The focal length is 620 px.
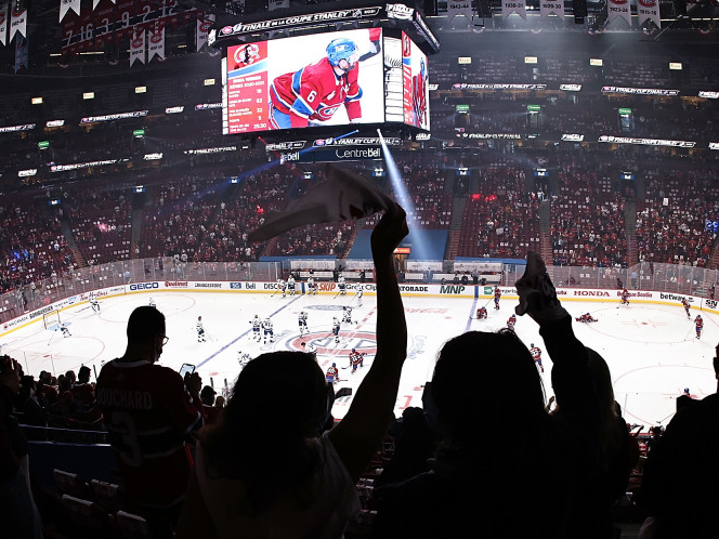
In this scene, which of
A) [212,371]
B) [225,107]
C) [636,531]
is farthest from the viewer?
[225,107]

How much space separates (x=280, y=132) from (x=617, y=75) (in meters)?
34.3

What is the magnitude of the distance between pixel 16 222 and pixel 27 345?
22638mm

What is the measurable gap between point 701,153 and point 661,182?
153 inches

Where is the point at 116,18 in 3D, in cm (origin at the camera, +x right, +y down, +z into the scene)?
(-955, -986, 2577)

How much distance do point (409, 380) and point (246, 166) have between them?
36766mm

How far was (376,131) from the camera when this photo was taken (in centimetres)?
2525

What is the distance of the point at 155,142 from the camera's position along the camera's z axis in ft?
182

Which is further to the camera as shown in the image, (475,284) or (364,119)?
(475,284)

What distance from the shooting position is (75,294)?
115 ft

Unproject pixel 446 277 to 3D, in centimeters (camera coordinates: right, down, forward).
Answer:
(512, 50, 3618)

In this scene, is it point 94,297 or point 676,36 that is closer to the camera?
point 94,297

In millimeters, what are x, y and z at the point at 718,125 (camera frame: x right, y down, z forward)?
(25832, -10362, 44144)

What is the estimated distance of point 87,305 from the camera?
3436cm

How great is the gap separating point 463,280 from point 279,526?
112 ft

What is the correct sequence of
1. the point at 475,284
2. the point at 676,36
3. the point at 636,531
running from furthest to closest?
1. the point at 676,36
2. the point at 475,284
3. the point at 636,531

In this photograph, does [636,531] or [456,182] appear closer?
[636,531]

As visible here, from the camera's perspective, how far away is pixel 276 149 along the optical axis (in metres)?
26.9

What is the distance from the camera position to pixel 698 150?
143 ft

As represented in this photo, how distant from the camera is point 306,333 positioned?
26811 millimetres

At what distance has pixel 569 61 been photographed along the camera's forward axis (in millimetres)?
50159

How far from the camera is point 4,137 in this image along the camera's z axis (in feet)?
174

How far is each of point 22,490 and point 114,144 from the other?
185 ft
